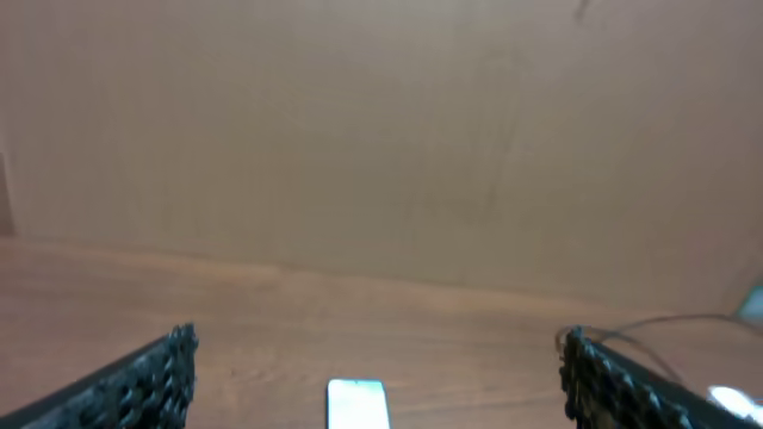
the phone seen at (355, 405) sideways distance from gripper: left 3.3 centimeters
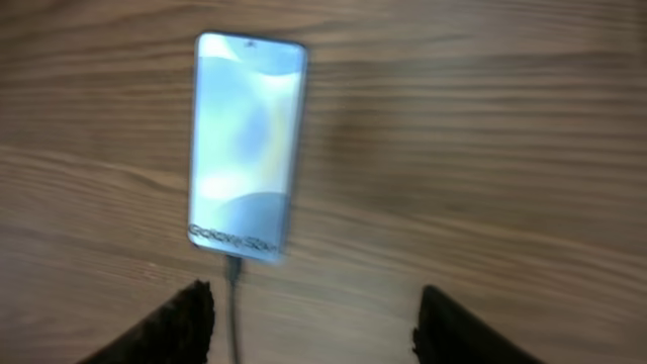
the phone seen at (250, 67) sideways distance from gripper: left 4.7 centimeters
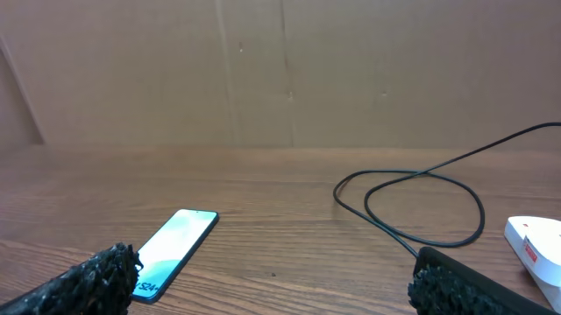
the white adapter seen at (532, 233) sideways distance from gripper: right 25.2 centimeters
